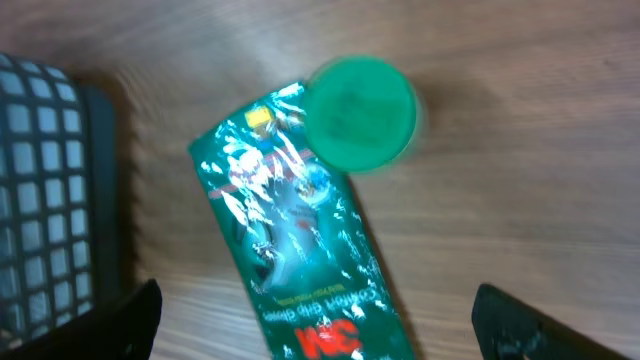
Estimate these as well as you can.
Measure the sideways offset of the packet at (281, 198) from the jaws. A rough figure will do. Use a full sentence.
Centering the tool tip on the packet calls for a sideways translation of 3 centimetres to the left.
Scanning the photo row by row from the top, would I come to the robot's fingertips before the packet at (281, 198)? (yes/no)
No.
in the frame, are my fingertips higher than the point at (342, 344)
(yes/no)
Yes.
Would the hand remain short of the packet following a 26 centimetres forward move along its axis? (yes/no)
no
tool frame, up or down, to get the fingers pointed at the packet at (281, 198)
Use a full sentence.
In the gripper frame, the vertical direction toward the packet at (281, 198) is down.
